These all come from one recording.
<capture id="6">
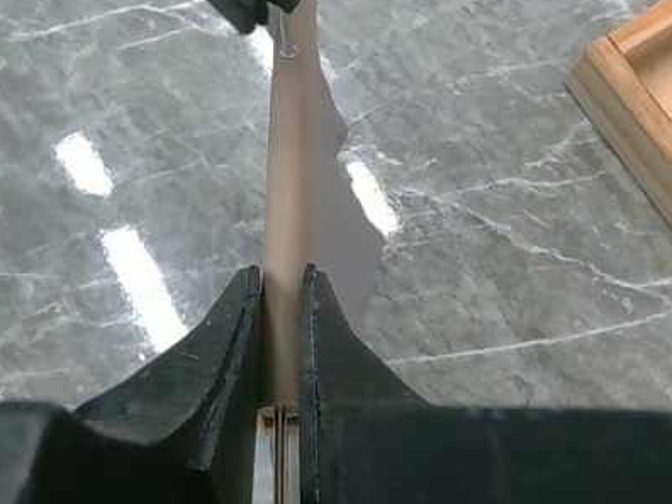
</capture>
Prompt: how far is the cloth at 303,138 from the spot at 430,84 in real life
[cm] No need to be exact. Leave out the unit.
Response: 31

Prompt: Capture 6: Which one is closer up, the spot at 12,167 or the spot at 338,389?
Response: spot at 338,389

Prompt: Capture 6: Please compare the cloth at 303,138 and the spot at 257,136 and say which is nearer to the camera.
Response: cloth at 303,138

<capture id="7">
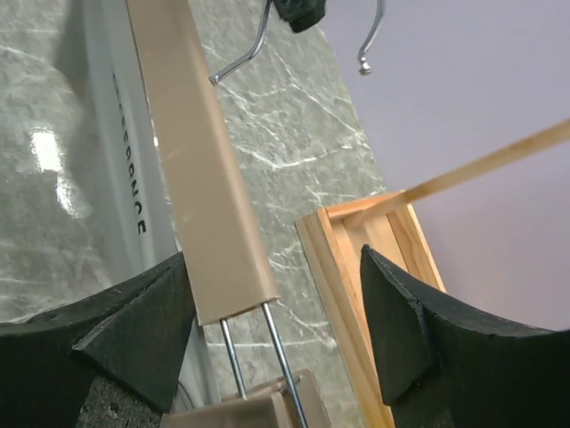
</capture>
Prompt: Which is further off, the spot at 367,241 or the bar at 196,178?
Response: spot at 367,241

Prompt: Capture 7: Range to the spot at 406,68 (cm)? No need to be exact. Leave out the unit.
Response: 63

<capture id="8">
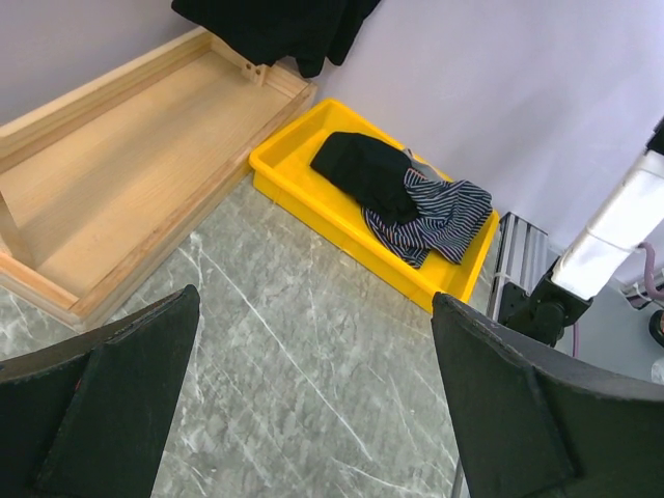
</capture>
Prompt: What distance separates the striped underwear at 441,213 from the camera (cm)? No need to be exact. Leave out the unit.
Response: 66

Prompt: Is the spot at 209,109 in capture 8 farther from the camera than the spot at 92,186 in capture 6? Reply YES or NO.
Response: YES.

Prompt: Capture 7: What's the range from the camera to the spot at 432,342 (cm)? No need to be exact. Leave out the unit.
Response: 7

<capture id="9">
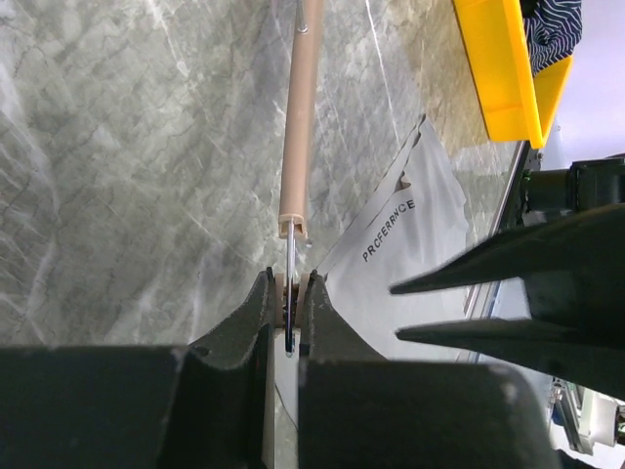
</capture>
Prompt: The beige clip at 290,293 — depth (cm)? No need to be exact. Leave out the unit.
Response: 12

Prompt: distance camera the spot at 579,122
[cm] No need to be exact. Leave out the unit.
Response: 76

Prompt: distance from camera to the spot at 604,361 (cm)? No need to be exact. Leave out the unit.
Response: 15

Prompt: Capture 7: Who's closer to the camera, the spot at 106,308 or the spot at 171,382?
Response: spot at 106,308

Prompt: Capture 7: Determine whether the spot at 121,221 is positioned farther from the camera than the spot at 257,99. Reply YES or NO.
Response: NO.

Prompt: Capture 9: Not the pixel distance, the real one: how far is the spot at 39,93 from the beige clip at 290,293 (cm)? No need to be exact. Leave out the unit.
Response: 13

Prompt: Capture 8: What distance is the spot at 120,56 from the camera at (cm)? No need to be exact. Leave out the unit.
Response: 63

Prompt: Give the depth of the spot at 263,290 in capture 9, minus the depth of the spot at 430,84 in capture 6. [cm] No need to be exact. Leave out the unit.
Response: -34

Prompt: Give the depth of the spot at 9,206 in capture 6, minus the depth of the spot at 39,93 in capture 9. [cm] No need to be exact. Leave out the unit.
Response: 32

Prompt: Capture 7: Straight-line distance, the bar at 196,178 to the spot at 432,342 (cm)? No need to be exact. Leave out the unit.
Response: 10

